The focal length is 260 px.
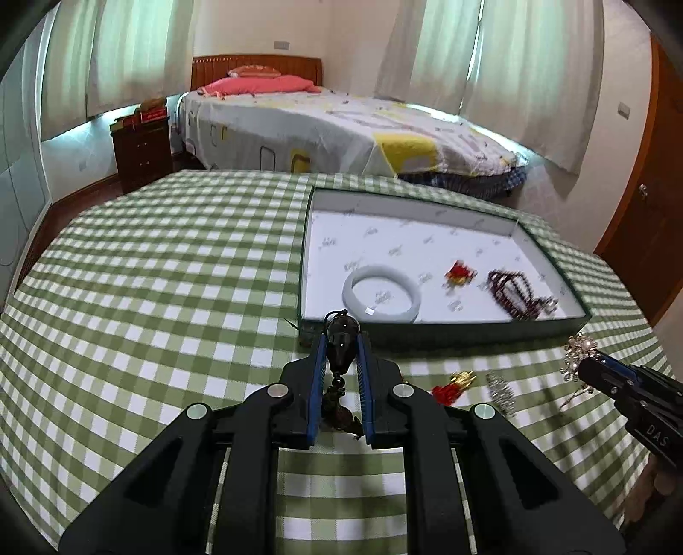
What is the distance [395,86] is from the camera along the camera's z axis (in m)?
1.67

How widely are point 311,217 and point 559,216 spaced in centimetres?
177.0

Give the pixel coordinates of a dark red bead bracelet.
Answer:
[512, 293]

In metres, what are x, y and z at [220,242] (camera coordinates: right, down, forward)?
(-0.134, -0.037, 0.269)

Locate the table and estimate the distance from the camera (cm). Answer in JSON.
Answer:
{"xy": [127, 278], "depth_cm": 20.8}

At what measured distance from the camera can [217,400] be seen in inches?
5.74

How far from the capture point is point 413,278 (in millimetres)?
263

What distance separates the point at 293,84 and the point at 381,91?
72.5cm

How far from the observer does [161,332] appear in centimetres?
17.3

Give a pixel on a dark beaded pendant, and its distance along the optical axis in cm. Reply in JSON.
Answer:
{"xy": [340, 342], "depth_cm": 12.2}

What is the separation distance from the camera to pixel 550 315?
247mm

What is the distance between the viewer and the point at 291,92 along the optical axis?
1687mm

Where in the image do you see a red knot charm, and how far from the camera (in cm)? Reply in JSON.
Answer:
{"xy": [459, 273], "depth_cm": 26.3}

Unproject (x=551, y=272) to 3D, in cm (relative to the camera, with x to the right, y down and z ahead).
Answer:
(29.5, -0.5, 28.4)

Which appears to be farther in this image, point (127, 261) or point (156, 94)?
point (156, 94)

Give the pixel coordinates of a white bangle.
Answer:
[381,293]

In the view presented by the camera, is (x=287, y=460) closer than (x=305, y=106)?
Yes

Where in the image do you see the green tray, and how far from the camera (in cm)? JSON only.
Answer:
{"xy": [444, 331], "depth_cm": 18.1}

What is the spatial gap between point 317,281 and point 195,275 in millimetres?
120

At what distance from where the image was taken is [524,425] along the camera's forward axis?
0.15 metres

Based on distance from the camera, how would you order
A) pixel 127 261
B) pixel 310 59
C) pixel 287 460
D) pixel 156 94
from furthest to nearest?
pixel 310 59, pixel 156 94, pixel 127 261, pixel 287 460

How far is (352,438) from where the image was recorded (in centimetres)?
14.2

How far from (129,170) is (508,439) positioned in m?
2.21
